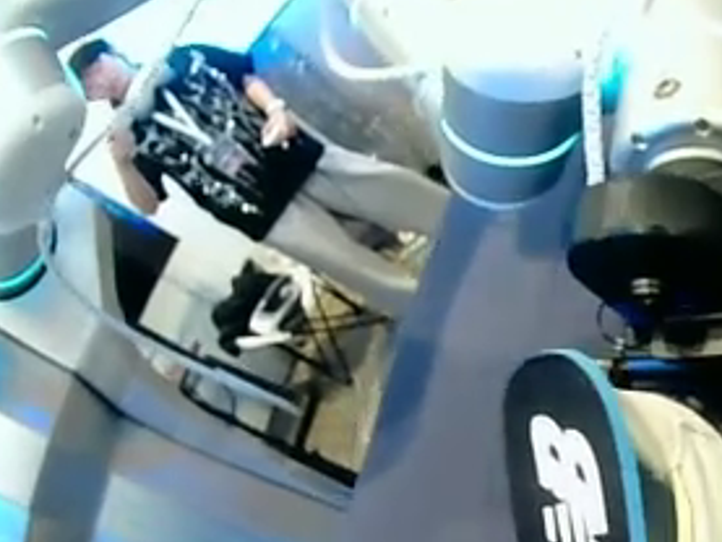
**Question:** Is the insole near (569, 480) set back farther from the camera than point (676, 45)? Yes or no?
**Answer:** No.

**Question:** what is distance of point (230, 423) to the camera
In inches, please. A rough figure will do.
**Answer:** About 33 inches.

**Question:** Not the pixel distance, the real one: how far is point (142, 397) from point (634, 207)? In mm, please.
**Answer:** About 683 millimeters.

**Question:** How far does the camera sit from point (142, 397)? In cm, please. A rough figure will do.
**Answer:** About 70 centimeters.

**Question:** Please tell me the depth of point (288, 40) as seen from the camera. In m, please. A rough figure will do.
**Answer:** About 2.30 meters.

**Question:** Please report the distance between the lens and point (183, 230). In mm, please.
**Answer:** About 2738 millimeters.

